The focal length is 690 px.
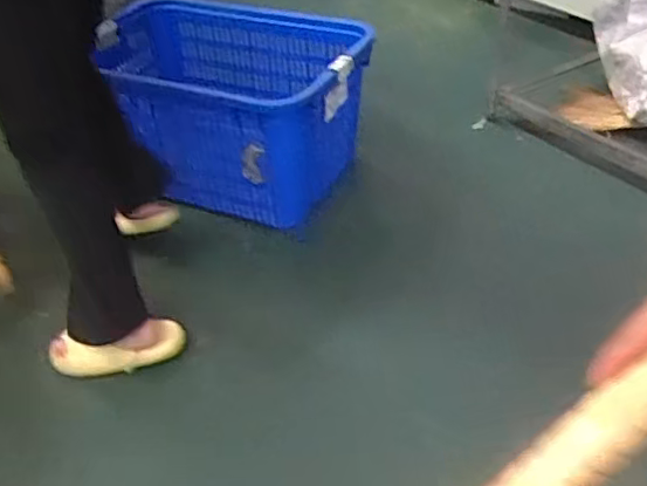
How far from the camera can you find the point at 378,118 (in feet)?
6.162

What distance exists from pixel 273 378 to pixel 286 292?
0.704 feet

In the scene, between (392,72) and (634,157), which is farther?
(392,72)

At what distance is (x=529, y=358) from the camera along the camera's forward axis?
1488 millimetres

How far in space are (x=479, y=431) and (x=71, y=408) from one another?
76.4 cm

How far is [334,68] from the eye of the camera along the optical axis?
4.709 feet

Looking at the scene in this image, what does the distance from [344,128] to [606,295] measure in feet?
2.294

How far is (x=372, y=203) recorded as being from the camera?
5.412 ft

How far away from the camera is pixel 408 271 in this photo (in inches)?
63.55

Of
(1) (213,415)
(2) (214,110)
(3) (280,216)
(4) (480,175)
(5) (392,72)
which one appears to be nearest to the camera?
(1) (213,415)

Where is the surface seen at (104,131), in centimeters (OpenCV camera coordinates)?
(-46.4, -23.6, 146.7)

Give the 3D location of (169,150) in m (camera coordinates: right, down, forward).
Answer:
(-0.338, -0.202, 1.516)

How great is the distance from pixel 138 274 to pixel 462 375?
2.275 ft

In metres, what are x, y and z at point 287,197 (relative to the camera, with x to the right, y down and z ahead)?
(-0.081, -0.102, 1.554)

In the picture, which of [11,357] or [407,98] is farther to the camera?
[407,98]

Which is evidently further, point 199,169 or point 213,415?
point 199,169

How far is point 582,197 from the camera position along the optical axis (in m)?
1.716

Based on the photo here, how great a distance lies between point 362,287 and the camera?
1.564m

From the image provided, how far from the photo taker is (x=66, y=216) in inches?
53.23

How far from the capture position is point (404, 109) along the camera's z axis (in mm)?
1913

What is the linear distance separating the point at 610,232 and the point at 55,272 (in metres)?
1.260

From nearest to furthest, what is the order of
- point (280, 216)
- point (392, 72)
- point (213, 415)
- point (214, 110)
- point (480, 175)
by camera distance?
point (213, 415) < point (214, 110) < point (280, 216) < point (480, 175) < point (392, 72)

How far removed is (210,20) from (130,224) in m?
0.565
